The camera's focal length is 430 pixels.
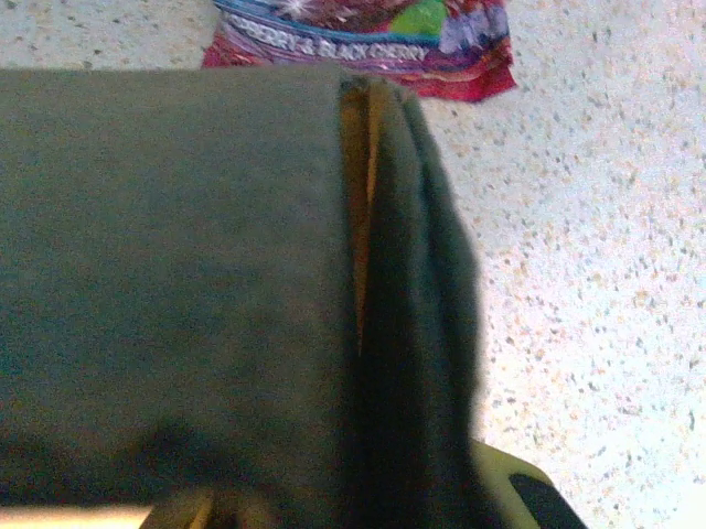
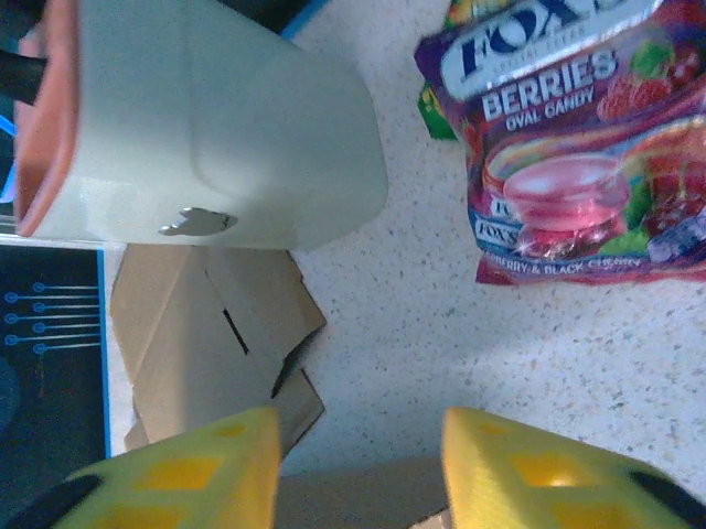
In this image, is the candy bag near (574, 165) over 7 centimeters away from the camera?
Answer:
Yes
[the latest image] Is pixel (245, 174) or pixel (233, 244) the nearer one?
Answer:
Pixel (245, 174)
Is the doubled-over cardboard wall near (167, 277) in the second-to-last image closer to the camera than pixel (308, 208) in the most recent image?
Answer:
Yes
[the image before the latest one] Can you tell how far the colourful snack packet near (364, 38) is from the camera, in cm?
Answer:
14.7 centimeters
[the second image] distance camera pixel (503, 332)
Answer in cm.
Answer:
24.9 centimeters
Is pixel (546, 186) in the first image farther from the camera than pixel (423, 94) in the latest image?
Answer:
No
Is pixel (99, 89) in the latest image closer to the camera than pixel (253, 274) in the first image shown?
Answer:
No
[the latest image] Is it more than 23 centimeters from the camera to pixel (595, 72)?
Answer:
No
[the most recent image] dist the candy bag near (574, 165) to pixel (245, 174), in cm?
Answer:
15.9 centimeters
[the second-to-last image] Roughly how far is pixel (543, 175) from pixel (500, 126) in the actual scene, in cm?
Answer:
2.8 centimeters
